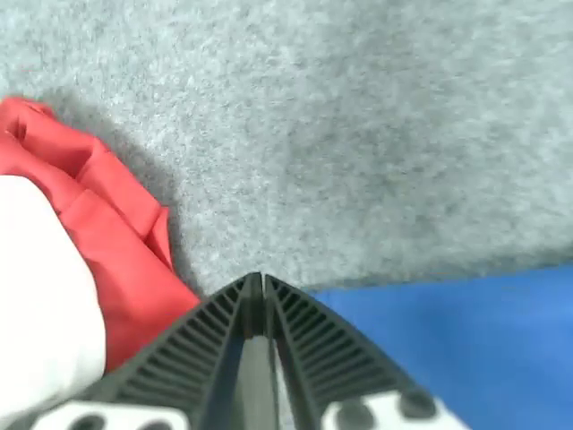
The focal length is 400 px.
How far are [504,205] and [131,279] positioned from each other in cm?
17.5

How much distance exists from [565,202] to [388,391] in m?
0.158

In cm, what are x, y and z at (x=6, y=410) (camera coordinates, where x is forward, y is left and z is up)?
(15.2, 10.6, -7.4)

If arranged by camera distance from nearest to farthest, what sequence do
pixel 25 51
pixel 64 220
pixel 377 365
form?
pixel 377 365, pixel 64 220, pixel 25 51

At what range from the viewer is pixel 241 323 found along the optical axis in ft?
0.376

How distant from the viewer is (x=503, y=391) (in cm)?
18.8

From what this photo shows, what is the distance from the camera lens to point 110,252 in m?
0.180

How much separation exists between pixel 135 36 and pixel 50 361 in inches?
6.28

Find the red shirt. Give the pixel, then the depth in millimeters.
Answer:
(98, 224), 180 millimeters

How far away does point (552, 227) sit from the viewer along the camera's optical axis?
18.7 centimetres

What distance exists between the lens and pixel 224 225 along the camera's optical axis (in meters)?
0.203

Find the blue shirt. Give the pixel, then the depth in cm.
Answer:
[466, 339], 19.0 cm

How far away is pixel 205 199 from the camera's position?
204mm

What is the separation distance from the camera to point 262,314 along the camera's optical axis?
0.124 metres

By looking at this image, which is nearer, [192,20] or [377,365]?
[377,365]

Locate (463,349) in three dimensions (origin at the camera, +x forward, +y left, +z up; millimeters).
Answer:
(190, -83, -63)

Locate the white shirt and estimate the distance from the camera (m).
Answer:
(37, 287), 0.164 m

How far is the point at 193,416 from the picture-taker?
75 mm

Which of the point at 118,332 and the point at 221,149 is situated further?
the point at 221,149

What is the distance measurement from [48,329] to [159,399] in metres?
0.108
